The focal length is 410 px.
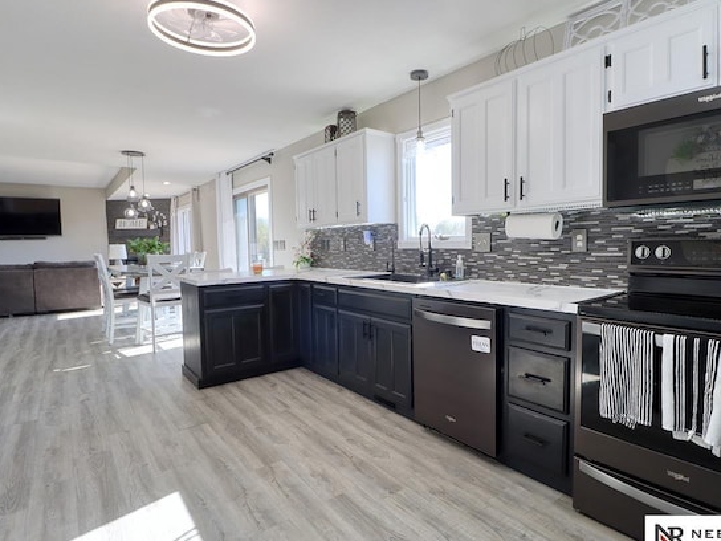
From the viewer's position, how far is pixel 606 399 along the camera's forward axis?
1568 mm

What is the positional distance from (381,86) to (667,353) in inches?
111

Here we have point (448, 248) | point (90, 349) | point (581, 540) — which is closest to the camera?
point (581, 540)

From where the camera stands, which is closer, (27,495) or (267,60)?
(27,495)

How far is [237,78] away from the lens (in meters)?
3.19

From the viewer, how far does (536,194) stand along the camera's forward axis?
7.18 ft

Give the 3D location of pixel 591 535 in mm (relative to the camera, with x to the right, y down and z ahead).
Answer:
(913, 1042, 1602)

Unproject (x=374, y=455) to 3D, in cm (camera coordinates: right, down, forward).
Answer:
(8, 101, 227)

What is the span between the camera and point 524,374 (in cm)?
197

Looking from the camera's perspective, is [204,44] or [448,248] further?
[448,248]

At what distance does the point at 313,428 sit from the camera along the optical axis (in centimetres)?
262

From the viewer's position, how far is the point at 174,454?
92.8 inches

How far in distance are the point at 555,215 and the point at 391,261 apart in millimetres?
1627

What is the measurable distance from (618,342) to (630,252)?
1.76 ft

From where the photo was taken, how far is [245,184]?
250 inches

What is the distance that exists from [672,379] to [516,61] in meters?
2.11

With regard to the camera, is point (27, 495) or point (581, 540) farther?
point (27, 495)

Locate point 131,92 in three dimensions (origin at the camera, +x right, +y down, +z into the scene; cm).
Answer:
(-185, -144, 343)

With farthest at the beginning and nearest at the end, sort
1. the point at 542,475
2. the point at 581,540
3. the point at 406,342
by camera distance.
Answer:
the point at 406,342 → the point at 542,475 → the point at 581,540

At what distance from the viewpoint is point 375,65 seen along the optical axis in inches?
118

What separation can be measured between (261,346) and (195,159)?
3638 mm

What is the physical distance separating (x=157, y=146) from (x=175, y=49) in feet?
9.52

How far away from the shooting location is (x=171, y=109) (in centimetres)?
387
